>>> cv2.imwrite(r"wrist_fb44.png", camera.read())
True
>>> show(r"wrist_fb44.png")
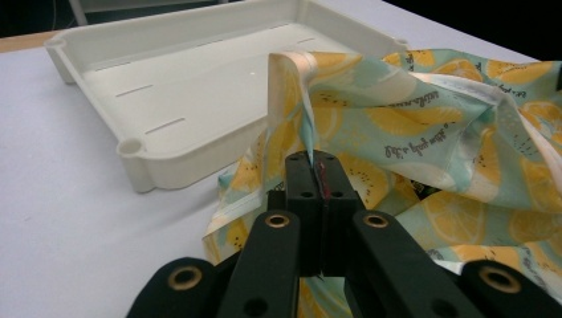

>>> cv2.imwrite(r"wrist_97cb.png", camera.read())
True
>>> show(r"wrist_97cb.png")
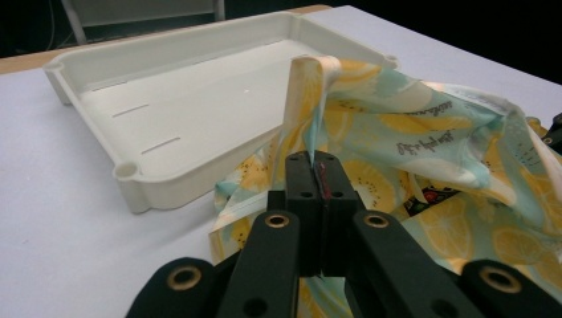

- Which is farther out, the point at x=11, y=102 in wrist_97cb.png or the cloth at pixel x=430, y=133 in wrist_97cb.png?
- The point at x=11, y=102 in wrist_97cb.png.
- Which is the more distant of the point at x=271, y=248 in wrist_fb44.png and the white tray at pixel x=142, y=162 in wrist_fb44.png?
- The white tray at pixel x=142, y=162 in wrist_fb44.png.
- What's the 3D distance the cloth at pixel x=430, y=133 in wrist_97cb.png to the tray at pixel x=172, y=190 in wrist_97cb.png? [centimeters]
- 15.8 cm.
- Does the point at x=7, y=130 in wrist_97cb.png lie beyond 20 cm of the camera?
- Yes.
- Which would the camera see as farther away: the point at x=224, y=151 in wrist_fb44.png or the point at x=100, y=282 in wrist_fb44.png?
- The point at x=224, y=151 in wrist_fb44.png.
